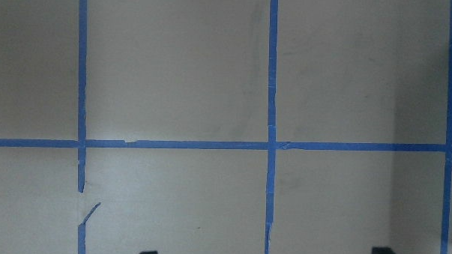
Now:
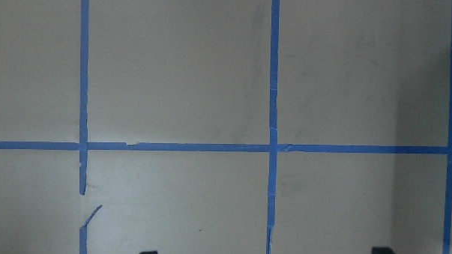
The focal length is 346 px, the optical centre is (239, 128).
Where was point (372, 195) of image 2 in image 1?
[370, 193]
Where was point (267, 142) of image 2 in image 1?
[266, 140]
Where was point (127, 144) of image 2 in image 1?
[126, 141]
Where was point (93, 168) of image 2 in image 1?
[91, 166]
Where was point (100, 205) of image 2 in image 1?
[99, 203]
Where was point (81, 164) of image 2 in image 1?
[79, 162]
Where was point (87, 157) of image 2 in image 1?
[85, 155]
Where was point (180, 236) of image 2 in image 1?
[178, 234]
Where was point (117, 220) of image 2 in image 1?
[115, 218]
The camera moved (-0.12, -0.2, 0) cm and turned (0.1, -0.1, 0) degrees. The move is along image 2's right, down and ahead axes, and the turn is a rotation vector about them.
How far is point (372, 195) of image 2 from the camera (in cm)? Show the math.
Same point in image 1: (370, 193)
Lens distortion: small
With the camera's turn undone = (370, 193) rotated by (-0.1, 0.1, 0) degrees = (371, 194)
Parallax in x = 371 - 372 = -1 px, too small to triangulate
Depth ≈ 46.3 cm
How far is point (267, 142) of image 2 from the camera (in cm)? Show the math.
Same point in image 1: (266, 140)
Lens distortion: small
With the camera's turn undone = (266, 140) rotated by (-0.1, 0.1, 0) degrees = (267, 141)
Parallax in y = 141 - 142 = -1 px, too small to triangulate
Depth ≈ 45.7 cm
